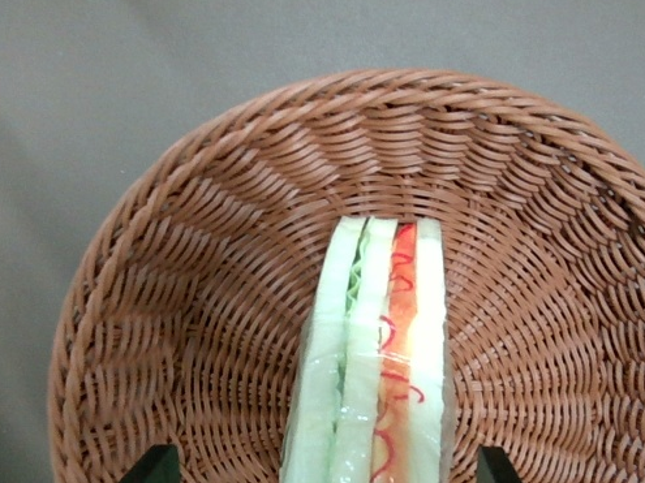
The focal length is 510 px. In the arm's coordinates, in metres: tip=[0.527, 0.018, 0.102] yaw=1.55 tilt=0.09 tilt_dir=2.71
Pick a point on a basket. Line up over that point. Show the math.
Basket: at (593, 350)
Where the gripper would land: (332, 453)
Offset right in the picture ≈ 0.130 m
Offset up in the picture ≈ 0.013 m
Picture right, in the arm's axes = (cos(yaw), sin(yaw)) = (cos(1.55), sin(1.55)) = (0.021, 1.000)
Picture up, in the arm's axes = (-sin(yaw), cos(yaw)) = (-1.000, 0.021)
Move = offset right × picture right + offset up × picture up = 0.130 × (0.021, 1.000) + 0.013 × (-1.000, 0.021) = (-0.010, 0.130) m
New position = tip + move = (0.527, 0.018) + (-0.010, 0.130) = (0.517, 0.148) m
Distance to move = √((-0.010)² + 0.130²) = 0.130 m
Already lined up (within 0.02 m)? 0.130 ≥ 0.02, so no
